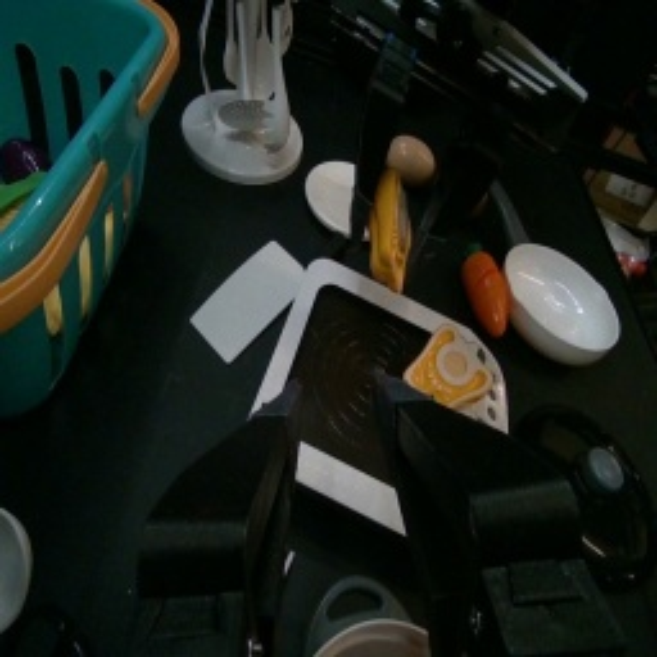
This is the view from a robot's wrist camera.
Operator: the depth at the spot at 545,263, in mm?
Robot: 427
